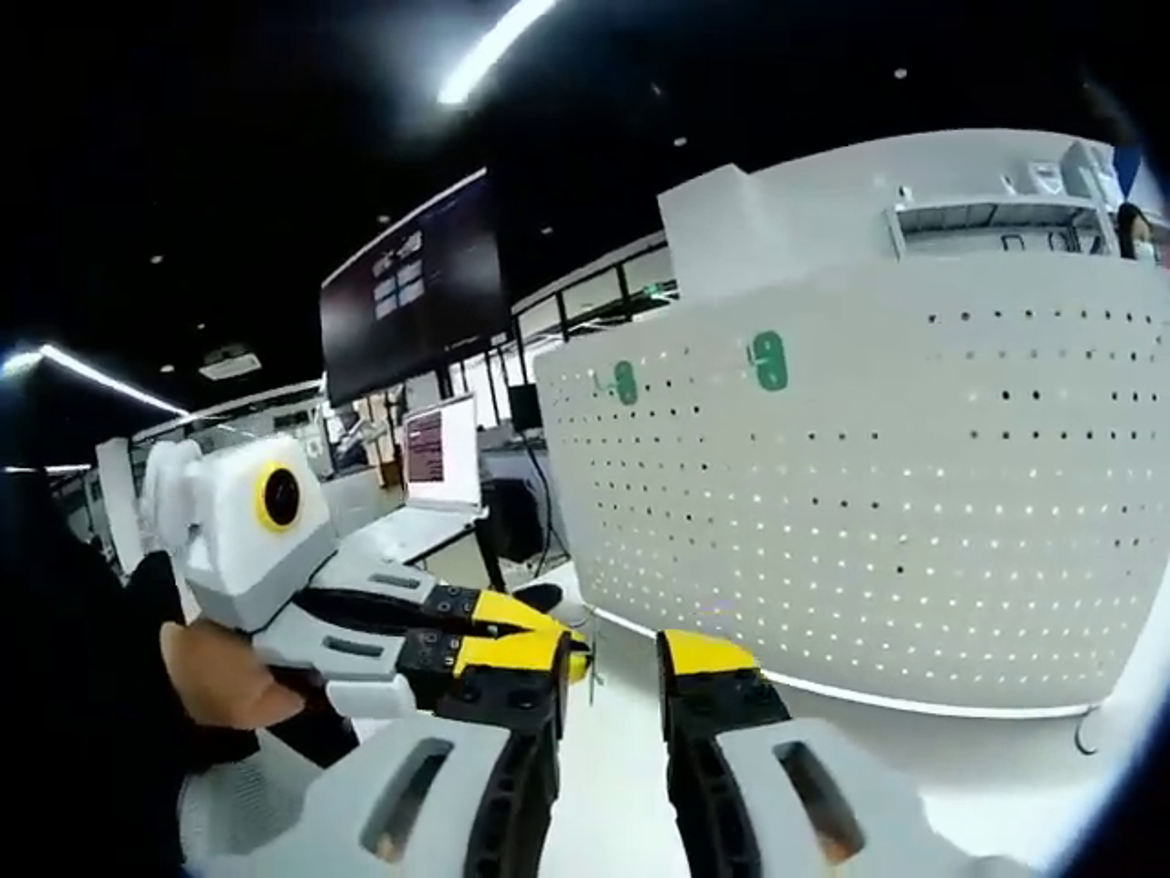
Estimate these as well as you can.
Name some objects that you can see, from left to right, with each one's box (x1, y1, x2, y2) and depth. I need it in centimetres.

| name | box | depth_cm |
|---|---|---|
| large black monitor | [320, 172, 510, 404] | 63.4 |
| laptop | [346, 395, 484, 565] | 80.5 |

